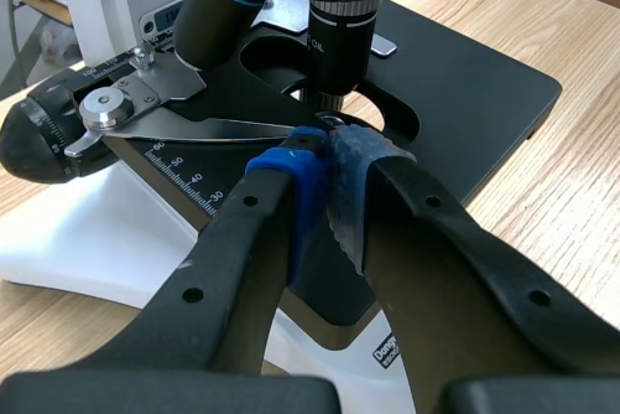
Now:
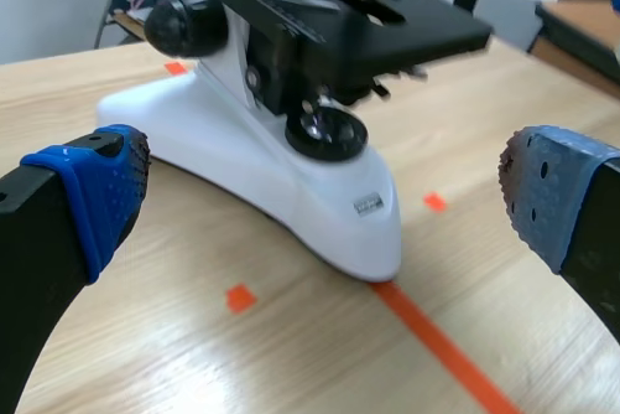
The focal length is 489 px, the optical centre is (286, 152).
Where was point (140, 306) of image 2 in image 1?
out of view
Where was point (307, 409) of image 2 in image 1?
out of view
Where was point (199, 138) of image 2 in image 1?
[134, 276]
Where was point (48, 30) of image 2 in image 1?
out of view
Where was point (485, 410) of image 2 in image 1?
out of view
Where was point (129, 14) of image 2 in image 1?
out of view
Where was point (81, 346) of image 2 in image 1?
out of view
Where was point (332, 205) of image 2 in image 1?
[341, 364]
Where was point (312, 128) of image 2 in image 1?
hidden
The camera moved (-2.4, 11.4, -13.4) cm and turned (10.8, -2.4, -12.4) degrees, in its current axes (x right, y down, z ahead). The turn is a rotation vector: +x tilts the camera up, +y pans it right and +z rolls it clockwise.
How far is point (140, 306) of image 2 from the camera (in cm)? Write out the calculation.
Match in image 1: out of view, so can't triangulate
Depth ≈ 32.6 cm
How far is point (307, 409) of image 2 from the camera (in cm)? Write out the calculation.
Match in image 1: out of view, so can't triangulate
Depth ≈ 28.9 cm
